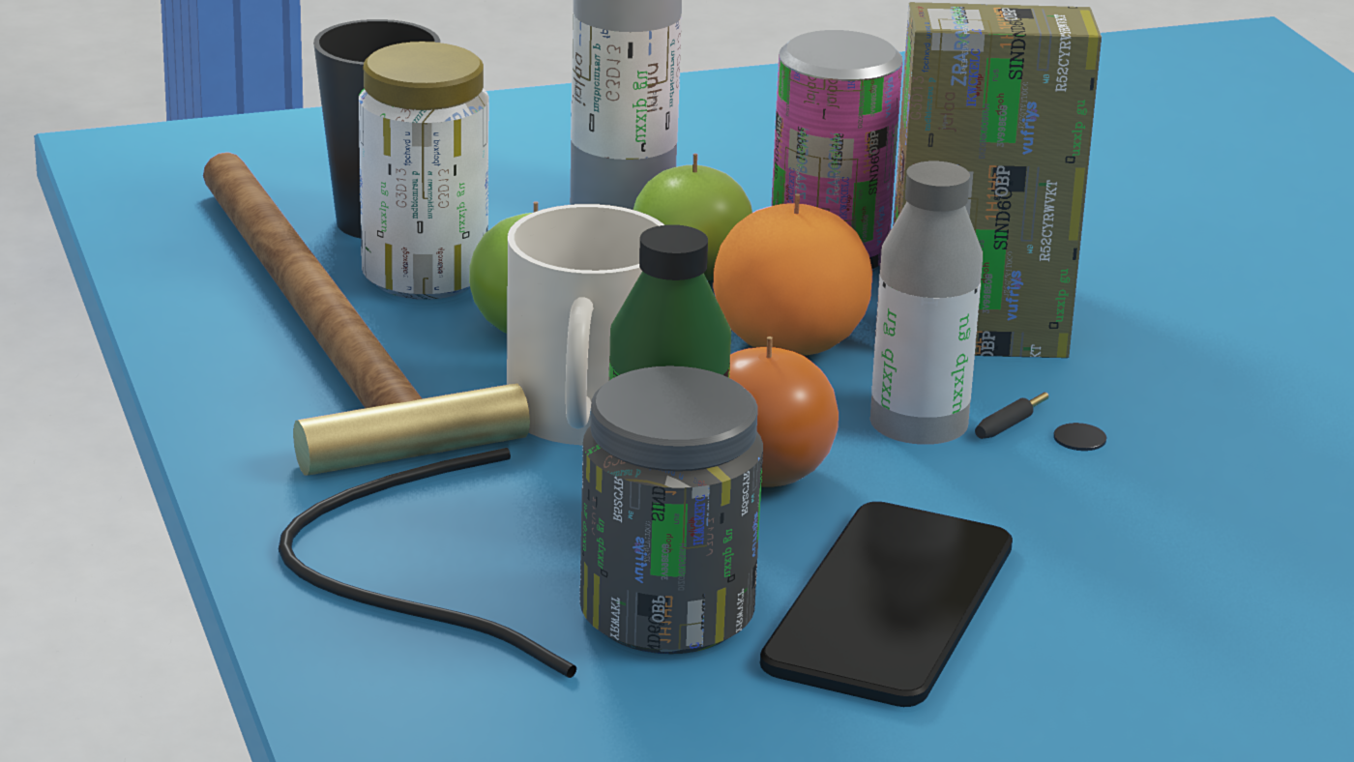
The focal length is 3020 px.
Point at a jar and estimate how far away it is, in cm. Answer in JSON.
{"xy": [670, 510], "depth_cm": 126.0}
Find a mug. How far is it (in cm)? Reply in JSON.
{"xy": [568, 307], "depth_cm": 143.1}
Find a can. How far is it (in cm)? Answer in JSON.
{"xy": [839, 129], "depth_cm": 159.4}
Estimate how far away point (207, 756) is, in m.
2.68
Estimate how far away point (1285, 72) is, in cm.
193.7
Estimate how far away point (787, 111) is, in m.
1.60
